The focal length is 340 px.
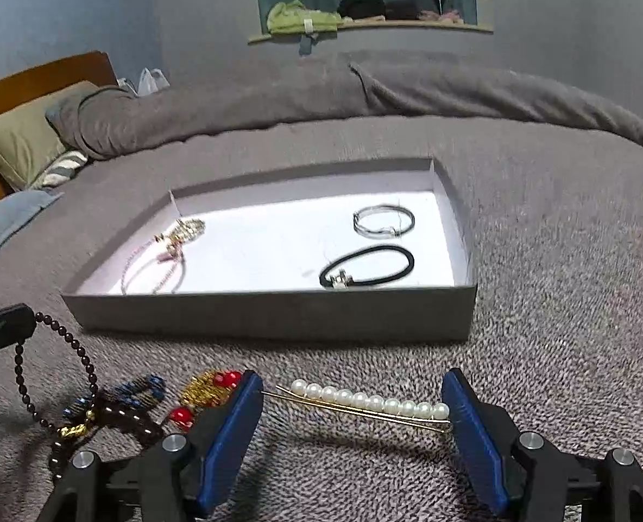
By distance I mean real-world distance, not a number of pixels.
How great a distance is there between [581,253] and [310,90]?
0.664 meters

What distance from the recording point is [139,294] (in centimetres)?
17.9

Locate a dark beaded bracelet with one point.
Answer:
[57, 366]

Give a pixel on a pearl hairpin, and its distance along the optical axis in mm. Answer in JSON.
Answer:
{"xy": [369, 403], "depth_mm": 106}

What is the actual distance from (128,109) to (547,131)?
1.239 metres

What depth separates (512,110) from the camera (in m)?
0.576

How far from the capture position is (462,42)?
1.731m

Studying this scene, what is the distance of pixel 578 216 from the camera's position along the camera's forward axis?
0.782 feet

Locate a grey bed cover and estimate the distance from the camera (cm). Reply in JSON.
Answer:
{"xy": [597, 318], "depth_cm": 14.3}

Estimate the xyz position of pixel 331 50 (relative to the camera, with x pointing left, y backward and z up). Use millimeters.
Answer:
(-33, -1923, 1421)

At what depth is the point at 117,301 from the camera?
0.616ft

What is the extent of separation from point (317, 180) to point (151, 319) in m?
0.202

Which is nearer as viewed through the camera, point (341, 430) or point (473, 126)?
point (341, 430)

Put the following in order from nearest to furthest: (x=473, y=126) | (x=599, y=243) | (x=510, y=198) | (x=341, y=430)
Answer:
(x=341, y=430) < (x=599, y=243) < (x=510, y=198) < (x=473, y=126)

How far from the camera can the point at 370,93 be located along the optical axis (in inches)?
25.42

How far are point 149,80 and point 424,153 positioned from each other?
6.884 ft

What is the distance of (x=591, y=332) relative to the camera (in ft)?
0.446

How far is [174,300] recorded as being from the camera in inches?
6.84

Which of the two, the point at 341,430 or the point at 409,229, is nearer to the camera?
the point at 341,430

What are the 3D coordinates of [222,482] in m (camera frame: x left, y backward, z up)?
(0.027, -0.069, -0.056)
